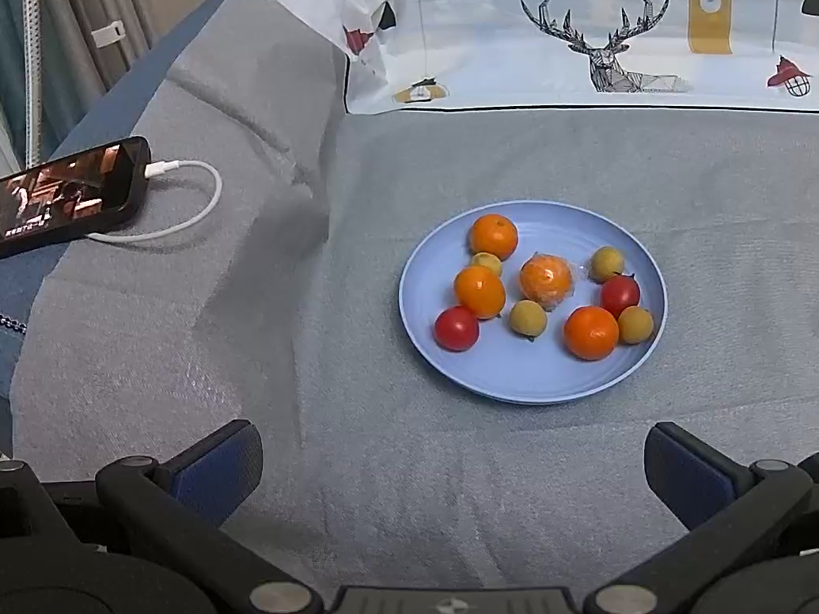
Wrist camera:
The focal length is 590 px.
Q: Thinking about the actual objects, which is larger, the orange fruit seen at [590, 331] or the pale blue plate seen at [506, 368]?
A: The pale blue plate.
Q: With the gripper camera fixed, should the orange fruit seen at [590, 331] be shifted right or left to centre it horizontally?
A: Left.
